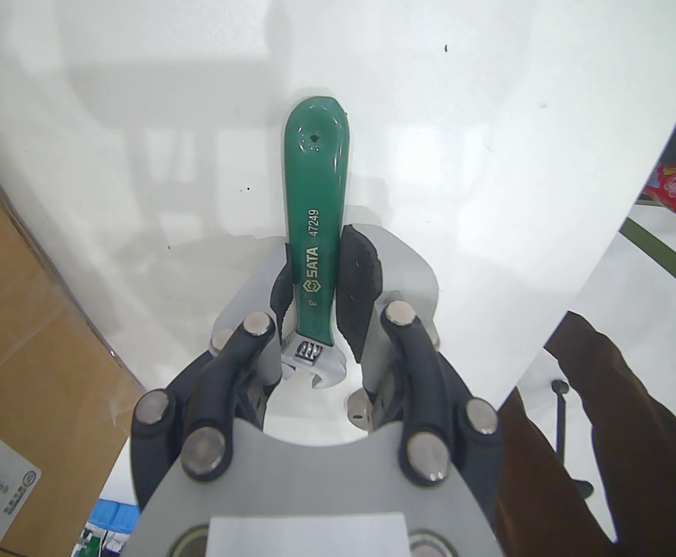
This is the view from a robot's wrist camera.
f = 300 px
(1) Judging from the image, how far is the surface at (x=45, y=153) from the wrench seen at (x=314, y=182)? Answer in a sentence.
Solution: The real-world distance between the surface at (x=45, y=153) and the wrench seen at (x=314, y=182) is approximately 0.102 m.
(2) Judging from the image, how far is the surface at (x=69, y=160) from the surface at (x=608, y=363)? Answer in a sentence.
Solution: The real-world distance between the surface at (x=69, y=160) and the surface at (x=608, y=363) is approximately 0.838 m.
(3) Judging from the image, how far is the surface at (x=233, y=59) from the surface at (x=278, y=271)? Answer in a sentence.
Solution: The real-world distance between the surface at (x=233, y=59) and the surface at (x=278, y=271) is approximately 0.068 m.
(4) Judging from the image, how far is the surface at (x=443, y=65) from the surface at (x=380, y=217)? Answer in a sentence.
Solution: The real-world distance between the surface at (x=443, y=65) and the surface at (x=380, y=217) is approximately 0.052 m.
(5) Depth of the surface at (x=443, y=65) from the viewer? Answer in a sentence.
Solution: The estimated depth of the surface at (x=443, y=65) from the camera is 0.078 m.
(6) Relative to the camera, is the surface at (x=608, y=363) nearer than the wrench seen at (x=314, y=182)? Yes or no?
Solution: no
